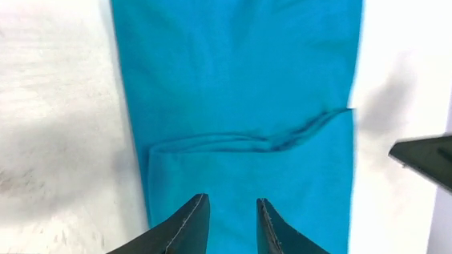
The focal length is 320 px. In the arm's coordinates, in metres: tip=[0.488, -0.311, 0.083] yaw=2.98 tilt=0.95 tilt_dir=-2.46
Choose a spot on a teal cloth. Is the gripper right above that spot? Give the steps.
Teal cloth: pixel (239, 59)
Spot straight below the gripper: (168, 178)
Gap right in the picture: about 0.056 m
Gap up in the picture: about 0.073 m
Picture right, in the arm's axes = (cos(yaw), sin(yaw)) = (cos(2.98), sin(2.98)) = (-0.987, 0.161)
Picture up, in the arm's axes = (-sin(yaw), cos(yaw)) = (-0.161, -0.987)
Move = gap right * picture right + gap up * picture up = 0.056 * (-0.987, 0.161) + 0.073 * (-0.161, -0.987) = (-0.067, -0.063) m
Target = tip + move = (0.488, -0.311) + (-0.067, -0.063) = (0.421, -0.374) m
Distance to move = sqrt((-0.067)^2 + (-0.063)^2) = 0.092 m
Lined up (within 0.02 m)? 0.092 >= 0.02, so no
